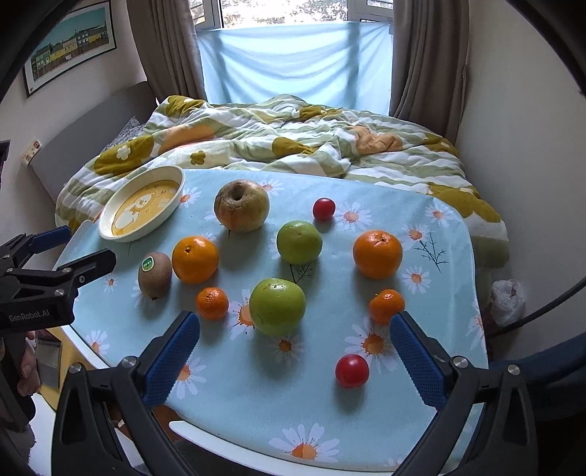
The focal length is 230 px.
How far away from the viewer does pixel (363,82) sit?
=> 110.5 centimeters.
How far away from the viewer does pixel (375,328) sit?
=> 21.6 centimeters.
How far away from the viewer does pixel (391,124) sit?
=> 95.7 centimeters.
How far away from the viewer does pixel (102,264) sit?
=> 11.9 centimeters.
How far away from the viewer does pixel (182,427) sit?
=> 15.3 centimeters.
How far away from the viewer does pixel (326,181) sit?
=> 36.9 centimeters.
